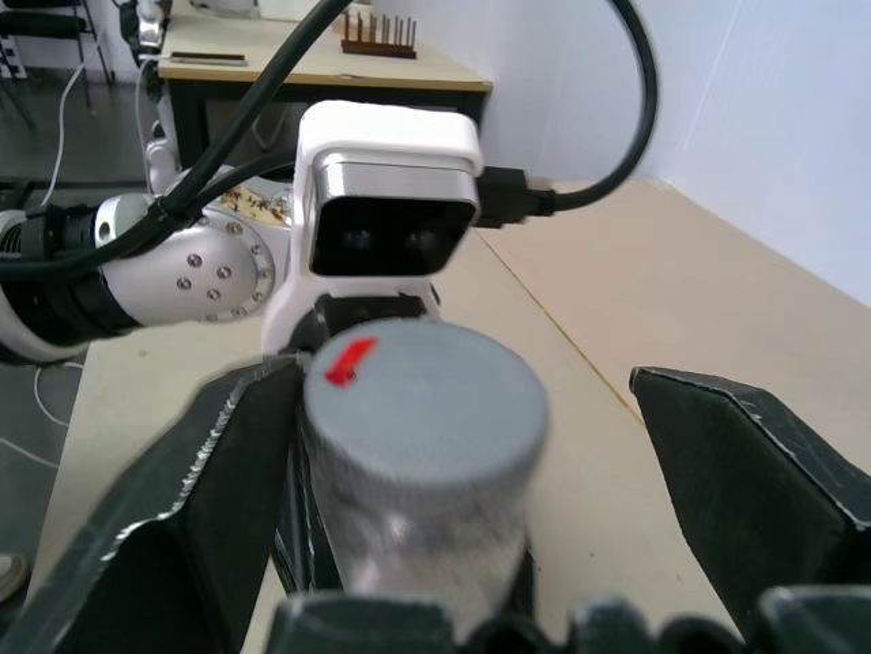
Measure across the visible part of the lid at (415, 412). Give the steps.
True span ≈ 4.3 cm
Edges: (306, 412), (546, 412)
Apparent span = 546 - 306 = 240 px
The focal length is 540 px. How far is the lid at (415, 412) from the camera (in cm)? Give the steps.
Distance from the camera = focal length × true span / apparent span = 540 × 4.3 / 240 = 9.7 cm
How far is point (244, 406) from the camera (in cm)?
7.3
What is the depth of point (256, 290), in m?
0.235
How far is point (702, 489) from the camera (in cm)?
7.9
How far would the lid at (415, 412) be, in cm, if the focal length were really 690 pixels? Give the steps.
Distance from the camera = focal length × true span / apparent span = 690 × 4.3 / 240 = 12.4 cm
